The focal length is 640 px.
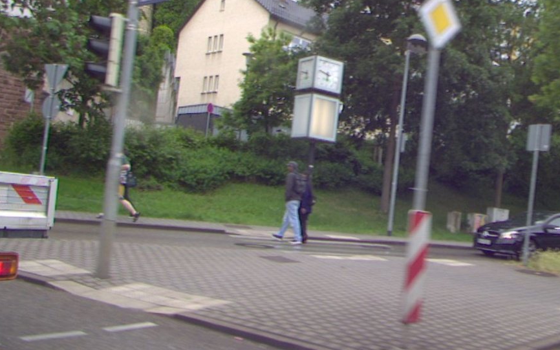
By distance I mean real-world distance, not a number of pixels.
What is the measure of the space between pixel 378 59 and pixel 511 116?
30.9 ft

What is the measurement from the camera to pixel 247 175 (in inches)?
1049

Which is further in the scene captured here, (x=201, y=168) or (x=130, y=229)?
(x=201, y=168)

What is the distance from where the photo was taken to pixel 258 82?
94.5 feet

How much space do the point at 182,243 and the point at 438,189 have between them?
2209 centimetres

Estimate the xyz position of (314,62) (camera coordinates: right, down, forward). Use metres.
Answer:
(1.16, -3.54, 21.13)

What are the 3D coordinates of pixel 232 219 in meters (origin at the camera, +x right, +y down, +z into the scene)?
(-1.35, 1.29, 19.56)

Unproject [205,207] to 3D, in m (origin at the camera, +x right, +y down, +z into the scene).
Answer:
(-2.40, 1.03, 21.99)

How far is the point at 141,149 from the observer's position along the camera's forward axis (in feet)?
78.5

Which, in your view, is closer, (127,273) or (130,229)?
(127,273)

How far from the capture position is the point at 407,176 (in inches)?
1191

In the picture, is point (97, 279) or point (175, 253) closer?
point (97, 279)

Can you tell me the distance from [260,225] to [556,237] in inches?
336

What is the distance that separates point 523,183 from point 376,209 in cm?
1602

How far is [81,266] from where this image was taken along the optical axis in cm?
915

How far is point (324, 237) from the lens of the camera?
18.3 m

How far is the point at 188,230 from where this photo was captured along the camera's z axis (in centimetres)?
1615

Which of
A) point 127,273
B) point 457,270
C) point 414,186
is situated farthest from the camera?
point 414,186

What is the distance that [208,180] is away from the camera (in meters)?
24.7

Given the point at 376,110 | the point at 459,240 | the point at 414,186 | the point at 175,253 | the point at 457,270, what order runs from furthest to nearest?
1. the point at 414,186
2. the point at 376,110
3. the point at 459,240
4. the point at 457,270
5. the point at 175,253

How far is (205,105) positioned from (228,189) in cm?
2165

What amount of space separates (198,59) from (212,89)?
319 centimetres

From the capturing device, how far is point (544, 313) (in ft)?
27.3
